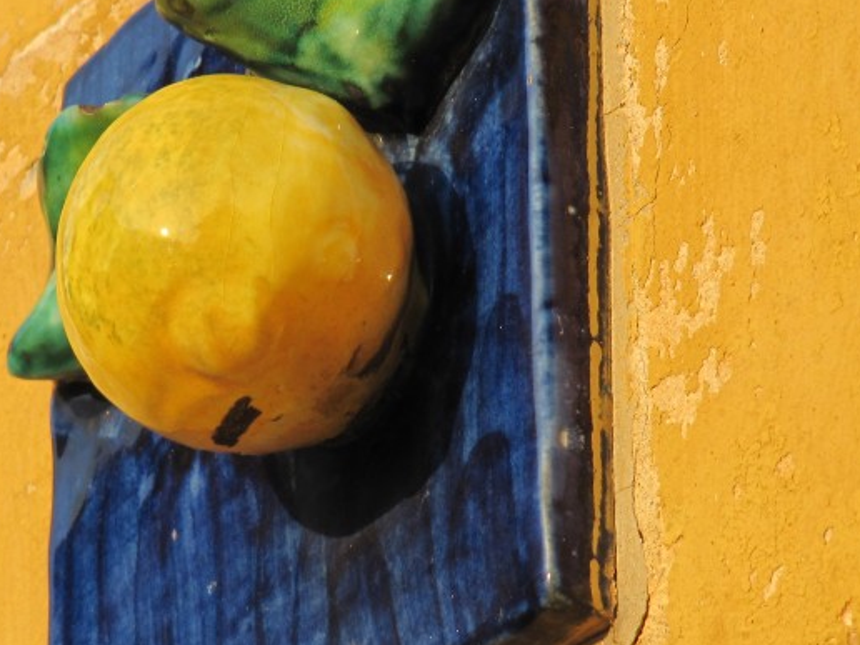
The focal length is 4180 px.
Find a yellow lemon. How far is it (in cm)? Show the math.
Pixel: (237, 265)
Edges: (199, 77), (277, 450)
Size in pixels = √((277 - 199)² + (450 - 77)²) = 381 px
Real size ≈ 6.6 cm
Depth = focal length × real size / size in pixels = 4180 × 6.6 / 381 = 72.4 cm
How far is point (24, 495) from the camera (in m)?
0.877
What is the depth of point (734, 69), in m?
0.729
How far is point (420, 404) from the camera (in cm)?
74.9
